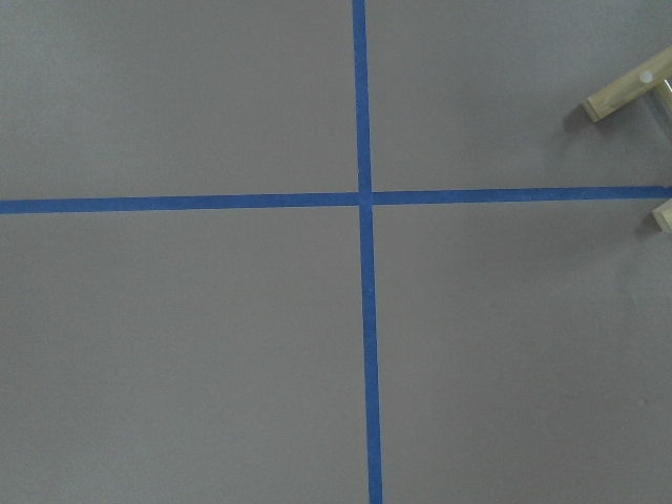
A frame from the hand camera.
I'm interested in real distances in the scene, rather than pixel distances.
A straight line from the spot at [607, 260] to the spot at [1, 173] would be 0.463 metres long.
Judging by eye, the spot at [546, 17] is 0.384 metres from the camera.
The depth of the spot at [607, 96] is 0.365 metres.
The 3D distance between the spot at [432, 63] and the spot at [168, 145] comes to 0.212 metres.
